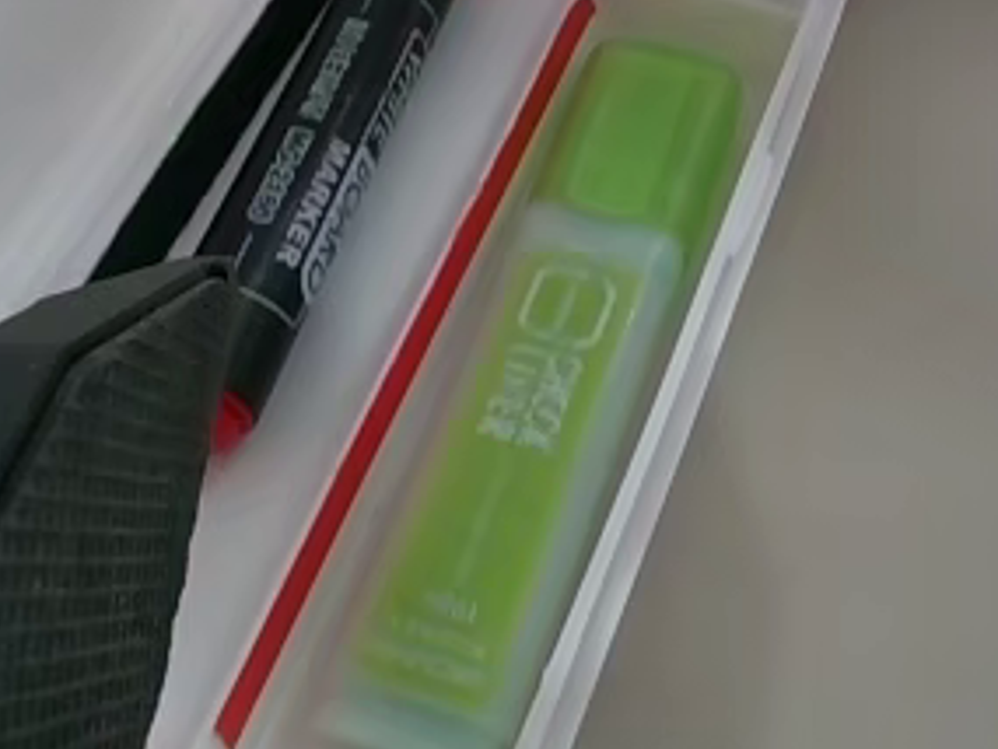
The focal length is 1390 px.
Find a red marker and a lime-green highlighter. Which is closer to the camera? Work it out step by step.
Red marker: at (309, 169), depth ≈ 22.0 cm
Lime-green highlighter: at (481, 565), depth ≈ 19.3 cm
Depths: 19.3 < 22.0
Closer to the camera: lime-green highlighter
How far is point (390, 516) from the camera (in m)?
0.204
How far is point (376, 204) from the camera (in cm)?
23.4
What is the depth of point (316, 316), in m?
0.222
